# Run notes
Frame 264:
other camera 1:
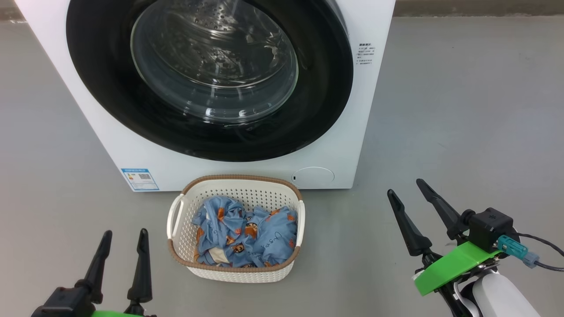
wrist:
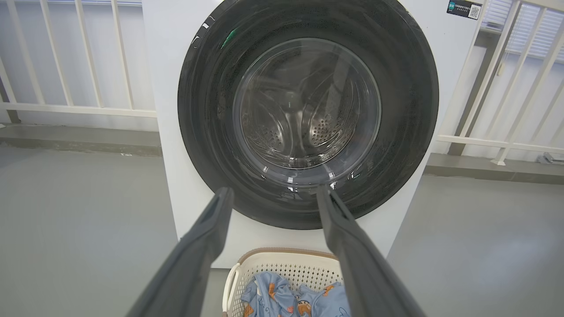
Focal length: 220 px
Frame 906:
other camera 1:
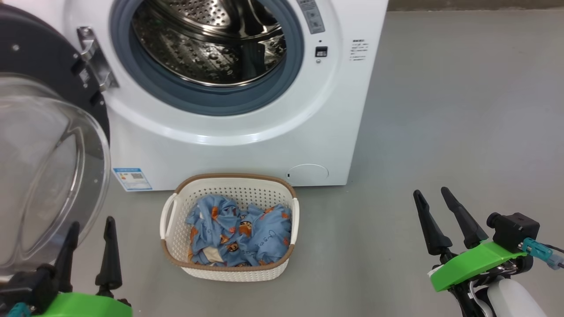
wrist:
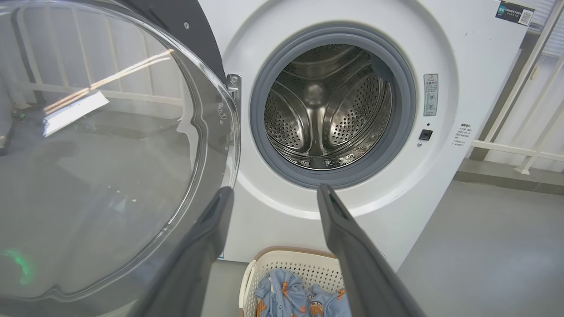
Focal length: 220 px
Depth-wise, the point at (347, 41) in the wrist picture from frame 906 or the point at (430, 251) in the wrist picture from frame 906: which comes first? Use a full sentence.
From the camera's viewpoint, the closer of the point at (347, 41) in the wrist picture from frame 906 and the point at (430, 251) in the wrist picture from frame 906 is the point at (347, 41) in the wrist picture from frame 906.
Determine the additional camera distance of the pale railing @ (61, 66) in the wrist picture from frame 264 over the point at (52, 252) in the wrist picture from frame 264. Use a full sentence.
Along the depth axis, the pale railing @ (61, 66) in the wrist picture from frame 264 lies beyond the point at (52, 252) in the wrist picture from frame 264 by 46.4 centimeters.
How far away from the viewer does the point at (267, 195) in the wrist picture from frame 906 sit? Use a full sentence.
Seen from the camera, the point at (267, 195) in the wrist picture from frame 906 lies at a depth of 50.7 centimeters.
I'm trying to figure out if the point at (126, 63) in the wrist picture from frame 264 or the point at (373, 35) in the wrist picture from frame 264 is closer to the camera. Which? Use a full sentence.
Of the point at (126, 63) in the wrist picture from frame 264 and the point at (373, 35) in the wrist picture from frame 264, the lower depth value goes to the point at (373, 35) in the wrist picture from frame 264.
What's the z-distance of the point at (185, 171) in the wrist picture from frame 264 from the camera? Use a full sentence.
Measured from the camera, the point at (185, 171) in the wrist picture from frame 264 is 46.6 centimeters away.
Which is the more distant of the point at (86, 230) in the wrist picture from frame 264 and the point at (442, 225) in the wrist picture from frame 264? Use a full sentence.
Between the point at (86, 230) in the wrist picture from frame 264 and the point at (442, 225) in the wrist picture from frame 264, the more distant from the lens is the point at (442, 225) in the wrist picture from frame 264.
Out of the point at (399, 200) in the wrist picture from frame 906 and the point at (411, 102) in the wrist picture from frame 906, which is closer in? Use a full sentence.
Of the point at (399, 200) in the wrist picture from frame 906 and the point at (411, 102) in the wrist picture from frame 906, the lower depth value goes to the point at (411, 102) in the wrist picture from frame 906.
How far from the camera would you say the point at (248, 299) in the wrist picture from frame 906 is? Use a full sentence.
Relative to the camera, the point at (248, 299) in the wrist picture from frame 906 sits at a depth of 44.2 centimeters.
